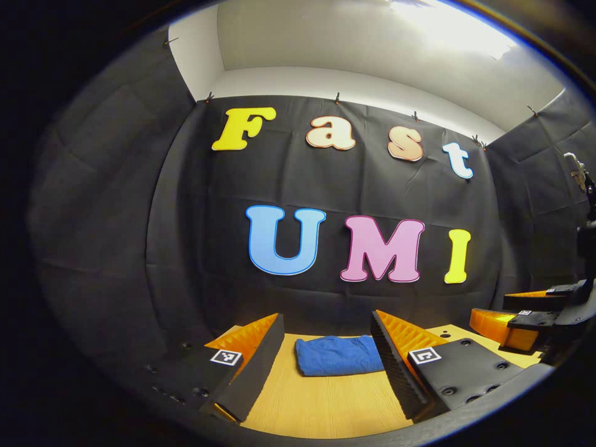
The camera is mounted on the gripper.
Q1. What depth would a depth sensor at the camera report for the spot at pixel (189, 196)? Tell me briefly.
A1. Roughly 0.792 metres from the viewpoint.

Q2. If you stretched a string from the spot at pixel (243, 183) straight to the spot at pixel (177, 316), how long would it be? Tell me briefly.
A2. Straight line: 0.718 metres.

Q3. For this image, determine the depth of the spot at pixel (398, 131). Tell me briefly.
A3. Roughly 0.732 metres.

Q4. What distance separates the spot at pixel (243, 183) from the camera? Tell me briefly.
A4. Maybe 0.782 metres.

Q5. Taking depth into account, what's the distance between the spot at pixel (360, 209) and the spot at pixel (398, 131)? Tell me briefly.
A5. Looks like 0.475 metres.

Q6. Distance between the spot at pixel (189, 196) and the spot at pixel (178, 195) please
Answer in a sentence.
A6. It comes to 0.054 metres.

